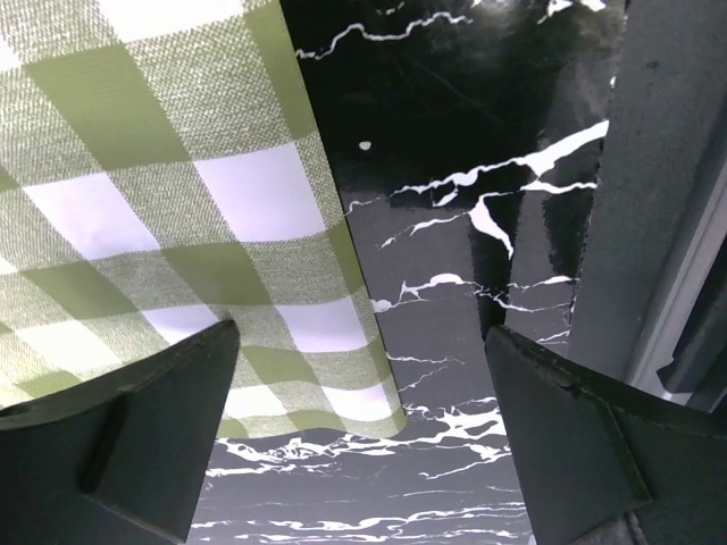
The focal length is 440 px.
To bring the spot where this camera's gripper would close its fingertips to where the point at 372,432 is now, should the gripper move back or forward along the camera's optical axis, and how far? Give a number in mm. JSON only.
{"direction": "forward", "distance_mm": 49}

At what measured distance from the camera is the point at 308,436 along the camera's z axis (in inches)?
8.40

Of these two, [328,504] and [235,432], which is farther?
[328,504]

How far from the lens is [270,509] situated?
0.301 meters

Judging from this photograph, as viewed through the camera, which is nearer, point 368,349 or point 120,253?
point 120,253

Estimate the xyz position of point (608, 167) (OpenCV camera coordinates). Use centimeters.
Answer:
(6.2, -2.8, 11.1)

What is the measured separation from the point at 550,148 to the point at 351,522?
1.011 feet

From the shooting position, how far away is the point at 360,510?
0.976 ft

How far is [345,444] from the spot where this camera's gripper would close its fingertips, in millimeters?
95

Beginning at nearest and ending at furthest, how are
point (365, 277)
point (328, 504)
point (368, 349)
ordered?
point (365, 277) < point (368, 349) < point (328, 504)

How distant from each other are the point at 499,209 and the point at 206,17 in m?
0.077

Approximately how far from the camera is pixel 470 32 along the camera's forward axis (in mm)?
82

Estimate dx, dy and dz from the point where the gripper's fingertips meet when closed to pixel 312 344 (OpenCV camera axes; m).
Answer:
(-0.016, 0.004, 0.003)

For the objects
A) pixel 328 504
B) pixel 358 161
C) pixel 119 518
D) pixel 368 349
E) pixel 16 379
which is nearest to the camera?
pixel 119 518

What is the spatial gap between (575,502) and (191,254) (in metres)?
0.110

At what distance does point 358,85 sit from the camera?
0.090 m

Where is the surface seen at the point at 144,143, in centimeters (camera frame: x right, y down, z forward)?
(-4.9, -2.9, 9.7)

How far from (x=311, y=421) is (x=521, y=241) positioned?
0.126 m

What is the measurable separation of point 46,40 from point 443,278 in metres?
0.106

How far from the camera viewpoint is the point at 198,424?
11.7 cm

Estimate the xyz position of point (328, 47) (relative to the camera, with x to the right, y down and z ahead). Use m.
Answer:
(-0.007, -0.044, 0.084)

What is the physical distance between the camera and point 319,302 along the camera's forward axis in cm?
13.6

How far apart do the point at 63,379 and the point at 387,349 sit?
0.130m

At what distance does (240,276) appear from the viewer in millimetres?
128

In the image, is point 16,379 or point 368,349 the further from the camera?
point 16,379

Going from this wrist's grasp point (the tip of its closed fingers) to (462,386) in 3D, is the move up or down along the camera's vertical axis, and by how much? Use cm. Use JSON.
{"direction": "down", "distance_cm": 2.5}

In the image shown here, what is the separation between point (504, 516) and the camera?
30.3 cm
